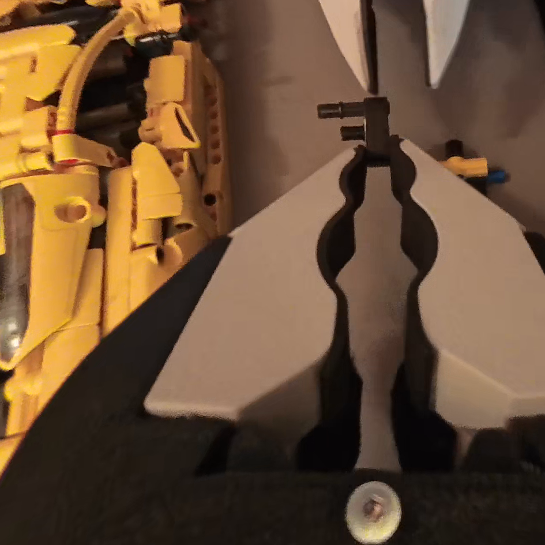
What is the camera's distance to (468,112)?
0.185 m

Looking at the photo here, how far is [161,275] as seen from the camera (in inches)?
6.24

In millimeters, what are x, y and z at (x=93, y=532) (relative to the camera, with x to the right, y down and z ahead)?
(-18, 27, 64)

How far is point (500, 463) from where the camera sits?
0.057 metres

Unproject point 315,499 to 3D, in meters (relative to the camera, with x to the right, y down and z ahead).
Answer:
(0.006, 0.024, 0.056)

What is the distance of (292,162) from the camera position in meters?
0.207

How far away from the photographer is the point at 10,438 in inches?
5.92

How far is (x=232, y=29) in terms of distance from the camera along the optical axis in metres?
0.241

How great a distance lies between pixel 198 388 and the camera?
0.075 meters

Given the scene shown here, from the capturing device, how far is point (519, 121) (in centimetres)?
17.6

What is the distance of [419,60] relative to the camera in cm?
20.0
